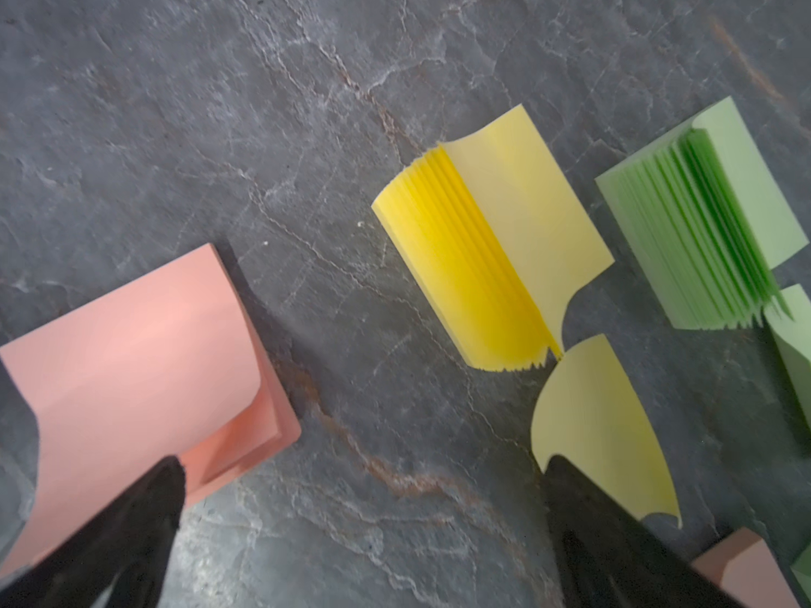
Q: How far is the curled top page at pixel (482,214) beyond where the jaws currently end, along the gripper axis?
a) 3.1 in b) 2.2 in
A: b
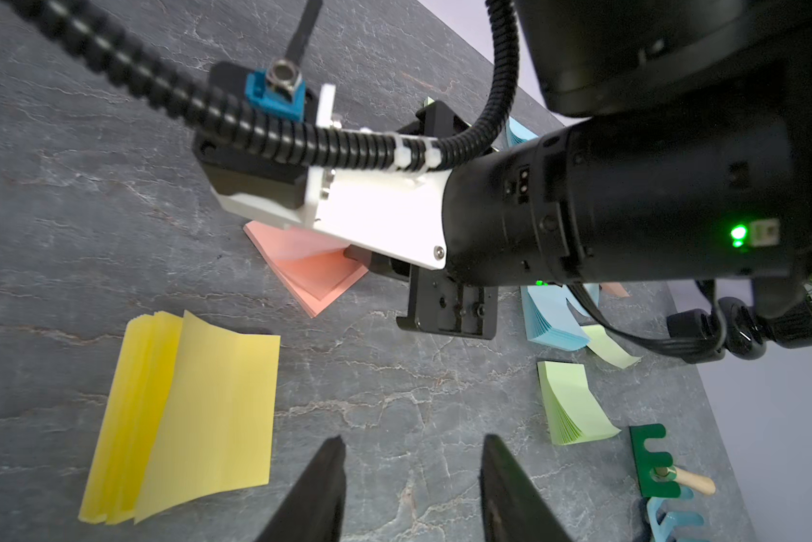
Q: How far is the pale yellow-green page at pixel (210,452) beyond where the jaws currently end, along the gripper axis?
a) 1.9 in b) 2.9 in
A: a
